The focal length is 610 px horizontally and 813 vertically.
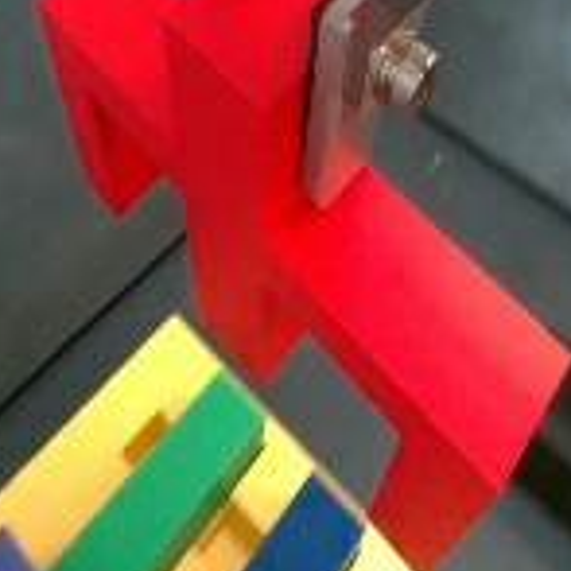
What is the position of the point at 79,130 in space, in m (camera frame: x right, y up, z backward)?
(-0.074, 0.042, -0.211)

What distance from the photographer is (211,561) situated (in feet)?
1.216

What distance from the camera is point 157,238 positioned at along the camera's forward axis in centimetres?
51.1

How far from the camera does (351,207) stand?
151 millimetres

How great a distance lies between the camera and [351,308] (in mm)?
141

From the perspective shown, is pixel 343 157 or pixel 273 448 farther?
pixel 273 448

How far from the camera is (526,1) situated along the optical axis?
2.021 ft

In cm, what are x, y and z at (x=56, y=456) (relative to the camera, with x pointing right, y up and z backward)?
(-14.0, -7.8, -36.6)

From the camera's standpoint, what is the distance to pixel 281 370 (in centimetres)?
47.9

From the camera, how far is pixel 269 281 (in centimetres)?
15.6

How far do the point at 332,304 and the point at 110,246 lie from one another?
376mm

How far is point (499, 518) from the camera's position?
441mm

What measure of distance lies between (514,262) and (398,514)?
17.18 inches

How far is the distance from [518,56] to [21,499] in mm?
543

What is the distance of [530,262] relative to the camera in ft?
1.861

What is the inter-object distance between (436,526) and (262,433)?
221 millimetres

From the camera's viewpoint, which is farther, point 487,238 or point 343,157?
point 487,238

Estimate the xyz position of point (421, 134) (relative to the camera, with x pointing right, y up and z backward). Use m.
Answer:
(0.141, 0.119, -0.642)

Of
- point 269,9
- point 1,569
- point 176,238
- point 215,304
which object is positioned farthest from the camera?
point 176,238

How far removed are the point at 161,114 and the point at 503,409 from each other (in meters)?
0.100

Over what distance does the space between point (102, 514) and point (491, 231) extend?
40.8 centimetres

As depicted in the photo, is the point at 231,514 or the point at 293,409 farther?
the point at 293,409

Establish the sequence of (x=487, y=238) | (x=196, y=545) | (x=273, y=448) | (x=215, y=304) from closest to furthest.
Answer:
1. (x=215, y=304)
2. (x=196, y=545)
3. (x=273, y=448)
4. (x=487, y=238)
